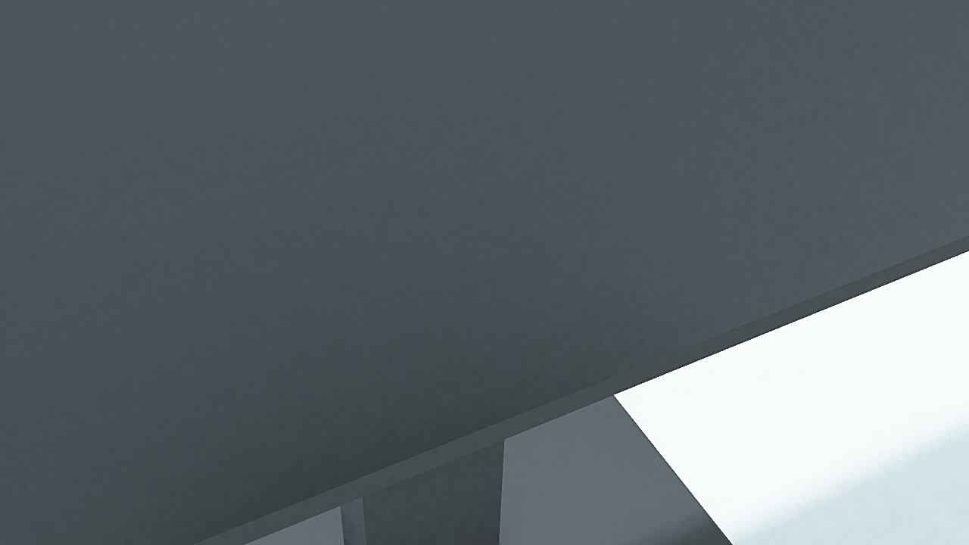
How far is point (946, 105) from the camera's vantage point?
40.5 centimetres

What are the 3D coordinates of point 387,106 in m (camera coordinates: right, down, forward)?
(-0.024, -0.040, 0.288)

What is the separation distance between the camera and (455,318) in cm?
35.0

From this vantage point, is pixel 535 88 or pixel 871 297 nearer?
pixel 535 88

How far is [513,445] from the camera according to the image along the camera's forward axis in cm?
50.0

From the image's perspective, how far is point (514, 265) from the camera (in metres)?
0.348

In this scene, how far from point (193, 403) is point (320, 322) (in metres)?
0.041

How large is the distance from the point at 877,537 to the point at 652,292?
0.172 meters

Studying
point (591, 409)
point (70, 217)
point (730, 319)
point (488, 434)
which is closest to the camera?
point (70, 217)

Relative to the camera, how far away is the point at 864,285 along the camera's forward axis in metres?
0.457

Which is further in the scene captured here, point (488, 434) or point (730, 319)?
point (730, 319)

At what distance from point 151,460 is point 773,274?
221 mm

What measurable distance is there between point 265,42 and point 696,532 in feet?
0.958

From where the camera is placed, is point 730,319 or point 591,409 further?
point 591,409

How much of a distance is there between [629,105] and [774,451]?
0.781 ft

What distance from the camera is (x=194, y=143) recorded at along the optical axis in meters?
0.268

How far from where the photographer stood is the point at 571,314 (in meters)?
0.377

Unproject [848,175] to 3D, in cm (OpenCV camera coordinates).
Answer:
(12.4, -3.3, 40.3)

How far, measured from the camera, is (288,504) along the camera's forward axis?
36.8 cm

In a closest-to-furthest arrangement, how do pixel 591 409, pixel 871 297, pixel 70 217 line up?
pixel 70 217 → pixel 591 409 → pixel 871 297

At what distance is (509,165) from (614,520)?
0.671ft

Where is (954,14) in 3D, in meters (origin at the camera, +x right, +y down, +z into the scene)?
(0.148, -0.082, 0.374)

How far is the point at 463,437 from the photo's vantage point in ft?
1.285
